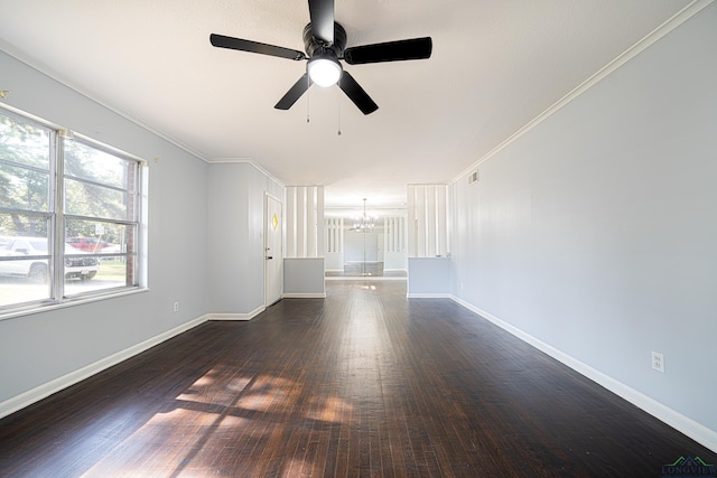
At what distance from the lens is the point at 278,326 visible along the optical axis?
15.0 feet

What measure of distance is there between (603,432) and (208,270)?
16.6ft

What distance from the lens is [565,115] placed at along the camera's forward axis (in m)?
2.97

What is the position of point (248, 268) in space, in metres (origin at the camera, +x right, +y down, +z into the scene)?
(-1.83, 0.48, 4.88)

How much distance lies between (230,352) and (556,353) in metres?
3.64

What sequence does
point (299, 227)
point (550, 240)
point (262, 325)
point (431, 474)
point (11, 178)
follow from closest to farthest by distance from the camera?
point (431, 474)
point (11, 178)
point (550, 240)
point (262, 325)
point (299, 227)

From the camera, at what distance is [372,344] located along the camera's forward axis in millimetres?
3729

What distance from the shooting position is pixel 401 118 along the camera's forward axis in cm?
329

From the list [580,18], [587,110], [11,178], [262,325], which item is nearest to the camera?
[580,18]

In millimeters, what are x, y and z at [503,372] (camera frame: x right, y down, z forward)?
(1425, 1309, 2889)

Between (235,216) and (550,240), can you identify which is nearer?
(550,240)

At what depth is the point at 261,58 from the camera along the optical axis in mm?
2270

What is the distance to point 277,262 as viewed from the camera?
6609 millimetres

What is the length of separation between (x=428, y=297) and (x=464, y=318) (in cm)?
188

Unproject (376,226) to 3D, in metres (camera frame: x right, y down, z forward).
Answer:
(0.89, -0.59, 14.18)

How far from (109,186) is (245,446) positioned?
119 inches

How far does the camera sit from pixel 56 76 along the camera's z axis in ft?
8.13

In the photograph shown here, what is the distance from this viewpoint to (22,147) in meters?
2.33

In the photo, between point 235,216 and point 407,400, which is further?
point 235,216

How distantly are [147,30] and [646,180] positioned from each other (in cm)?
370

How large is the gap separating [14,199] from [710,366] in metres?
4.94

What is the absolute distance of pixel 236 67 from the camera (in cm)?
239

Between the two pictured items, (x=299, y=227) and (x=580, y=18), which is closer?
(x=580, y=18)
